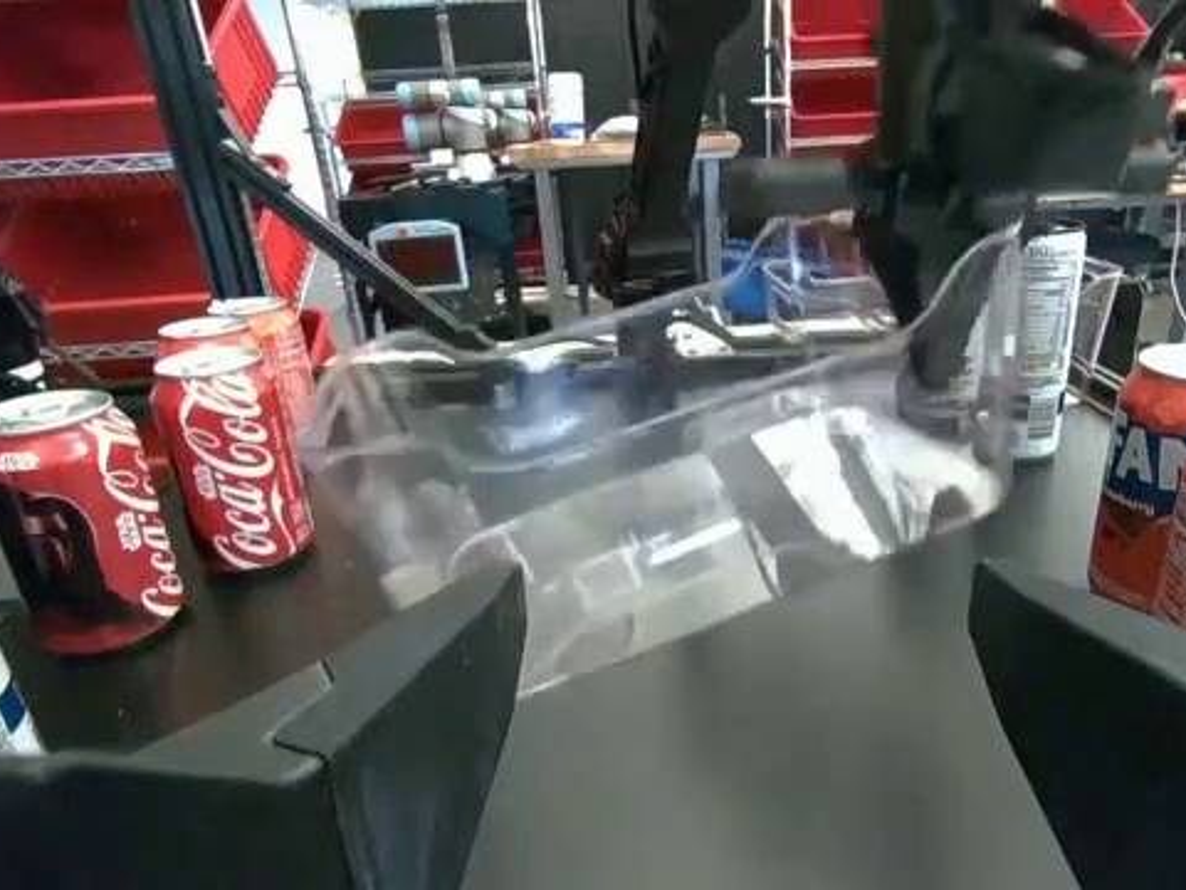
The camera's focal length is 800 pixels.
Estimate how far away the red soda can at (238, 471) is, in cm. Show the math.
True span ≈ 12.9 cm
Edge pixels: (199, 349), (268, 566)
Span in pixels = sqrt((268 - 199)^2 + (566 - 349)^2) = 228 px
Distance from the camera = focal length * true span / span in pixels = 800 * 12.9 / 228 = 45.3 cm
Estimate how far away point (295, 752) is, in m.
0.057
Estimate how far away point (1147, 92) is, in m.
0.252
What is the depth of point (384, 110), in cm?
295.4
